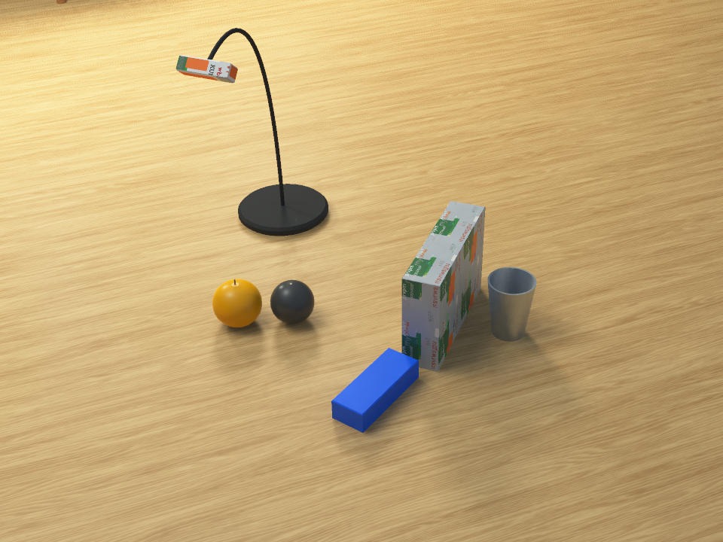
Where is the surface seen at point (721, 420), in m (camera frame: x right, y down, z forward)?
(0.499, 0.207, 1.376)

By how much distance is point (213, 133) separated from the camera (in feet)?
7.001

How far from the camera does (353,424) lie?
1.373 metres

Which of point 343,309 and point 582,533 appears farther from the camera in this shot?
point 343,309

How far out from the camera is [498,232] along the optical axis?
178.6 centimetres

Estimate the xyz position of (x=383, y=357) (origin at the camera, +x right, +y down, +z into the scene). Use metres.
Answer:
(0.032, 0.126, 1.450)

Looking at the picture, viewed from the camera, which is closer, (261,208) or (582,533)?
(582,533)

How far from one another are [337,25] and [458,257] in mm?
1360

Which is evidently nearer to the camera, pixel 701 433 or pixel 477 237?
pixel 701 433

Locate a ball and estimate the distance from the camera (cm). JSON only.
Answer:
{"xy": [292, 302], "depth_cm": 153.2}

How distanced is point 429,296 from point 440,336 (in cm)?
7.7

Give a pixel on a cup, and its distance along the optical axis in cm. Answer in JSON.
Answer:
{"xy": [510, 306], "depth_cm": 148.0}

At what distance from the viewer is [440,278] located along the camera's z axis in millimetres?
1400

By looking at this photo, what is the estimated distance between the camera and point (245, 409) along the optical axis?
141.7 centimetres

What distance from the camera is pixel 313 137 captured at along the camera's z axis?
210.9 cm

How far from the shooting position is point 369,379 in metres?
1.410

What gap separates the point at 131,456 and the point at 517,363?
575 millimetres

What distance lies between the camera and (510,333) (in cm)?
151.8

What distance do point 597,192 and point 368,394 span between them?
0.747 meters
